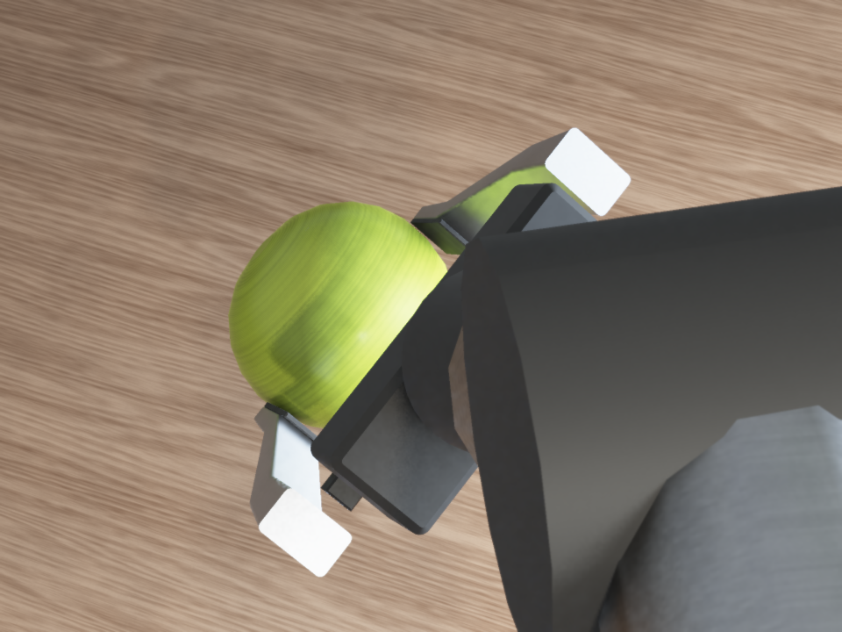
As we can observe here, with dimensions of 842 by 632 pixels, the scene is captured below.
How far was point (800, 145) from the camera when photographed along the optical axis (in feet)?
3.103

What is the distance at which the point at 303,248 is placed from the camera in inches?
20.20

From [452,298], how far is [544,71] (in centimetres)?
61.0

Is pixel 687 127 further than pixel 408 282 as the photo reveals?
Yes

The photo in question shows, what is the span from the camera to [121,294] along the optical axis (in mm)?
884

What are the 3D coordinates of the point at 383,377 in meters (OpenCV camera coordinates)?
(-0.009, 0.014, 0.420)

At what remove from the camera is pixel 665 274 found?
0.889ft

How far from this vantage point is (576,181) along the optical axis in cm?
45.5

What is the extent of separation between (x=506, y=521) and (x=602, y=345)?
51 millimetres

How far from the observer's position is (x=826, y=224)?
0.278m

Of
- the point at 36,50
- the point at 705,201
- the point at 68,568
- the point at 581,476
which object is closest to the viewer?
the point at 581,476

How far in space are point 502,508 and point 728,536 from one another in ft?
0.204

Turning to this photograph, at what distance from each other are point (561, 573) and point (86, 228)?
0.683m

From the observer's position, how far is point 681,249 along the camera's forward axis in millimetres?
274

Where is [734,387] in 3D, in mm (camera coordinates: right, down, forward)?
(46, 10, 262)

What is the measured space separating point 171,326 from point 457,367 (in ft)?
1.755

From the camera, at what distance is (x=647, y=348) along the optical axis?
0.263 m

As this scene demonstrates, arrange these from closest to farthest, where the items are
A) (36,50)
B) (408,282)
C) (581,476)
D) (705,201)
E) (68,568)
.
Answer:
(581,476), (408,282), (68,568), (705,201), (36,50)

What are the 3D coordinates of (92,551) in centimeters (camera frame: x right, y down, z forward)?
(-14.4, 10.3, 78.8)

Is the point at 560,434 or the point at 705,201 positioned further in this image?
the point at 705,201

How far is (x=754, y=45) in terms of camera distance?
3.270 ft

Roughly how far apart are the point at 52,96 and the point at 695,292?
29.79 inches

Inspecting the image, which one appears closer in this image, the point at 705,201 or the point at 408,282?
the point at 408,282
